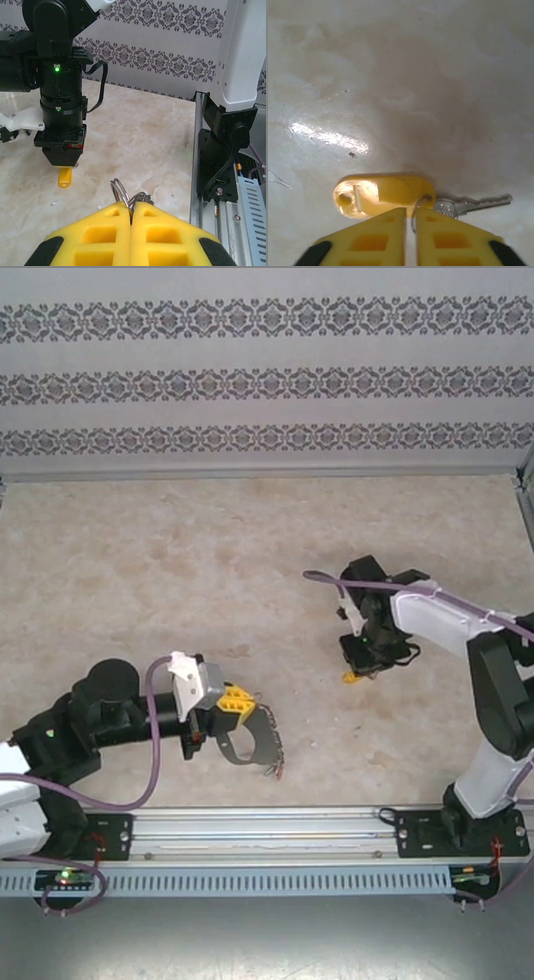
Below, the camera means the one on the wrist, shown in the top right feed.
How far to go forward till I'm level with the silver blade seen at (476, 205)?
Depth-wise, along the approach, the silver blade seen at (476, 205) lies in front of the fingers by 0.5 in.
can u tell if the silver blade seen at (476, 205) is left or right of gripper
To center on the silver blade seen at (476, 205), the arm must translate right.
